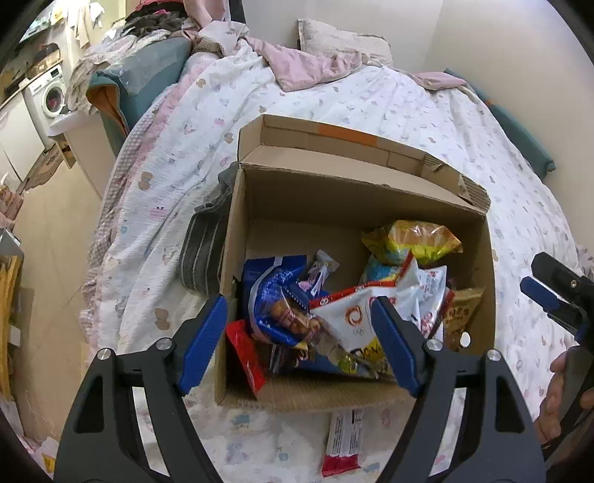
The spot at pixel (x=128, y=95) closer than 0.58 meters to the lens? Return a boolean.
true
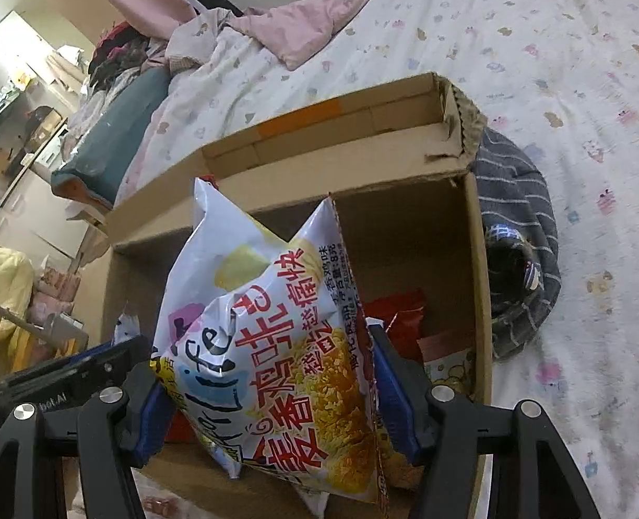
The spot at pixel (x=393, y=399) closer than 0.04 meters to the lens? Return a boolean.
false
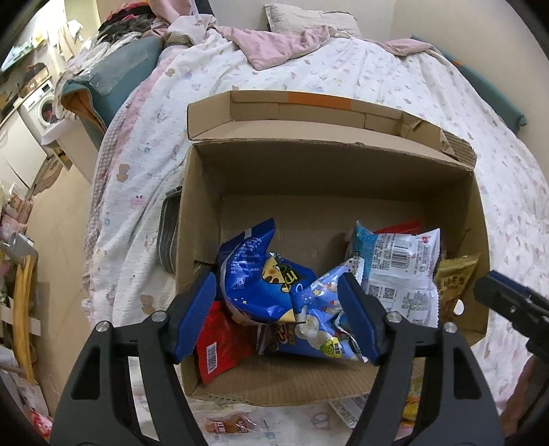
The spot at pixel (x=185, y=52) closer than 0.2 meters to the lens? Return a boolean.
false
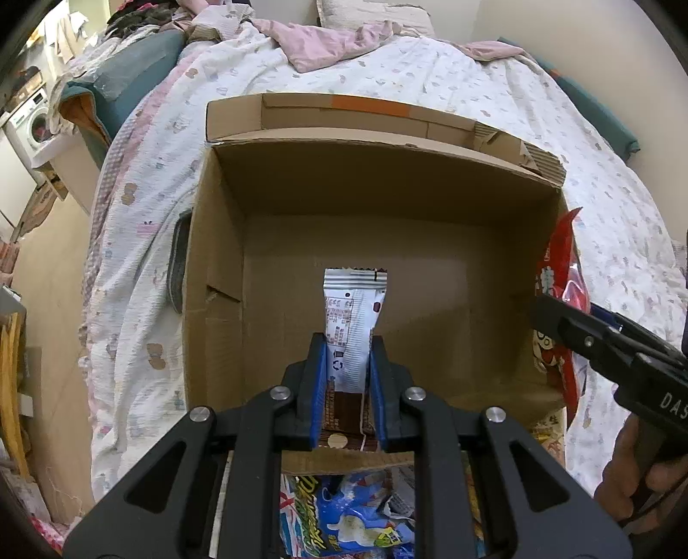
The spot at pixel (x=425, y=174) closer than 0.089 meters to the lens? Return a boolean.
false
